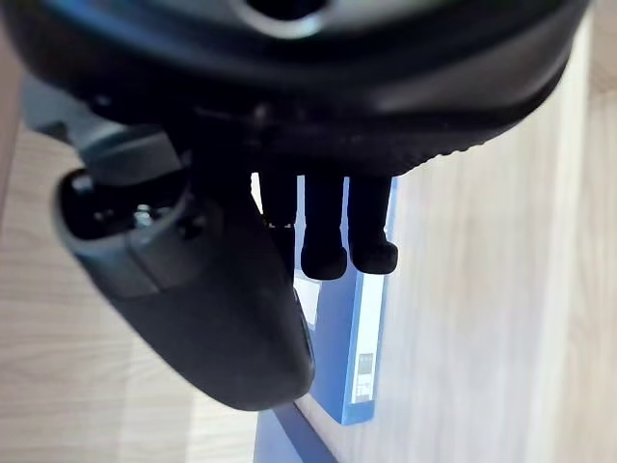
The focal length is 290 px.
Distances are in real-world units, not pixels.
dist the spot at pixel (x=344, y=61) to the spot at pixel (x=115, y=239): 47 mm
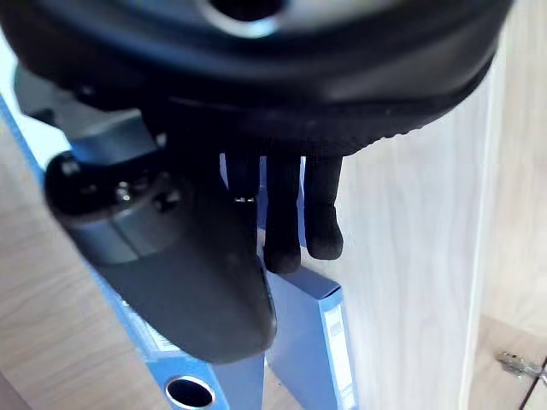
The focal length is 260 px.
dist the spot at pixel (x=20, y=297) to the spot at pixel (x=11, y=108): 348 mm
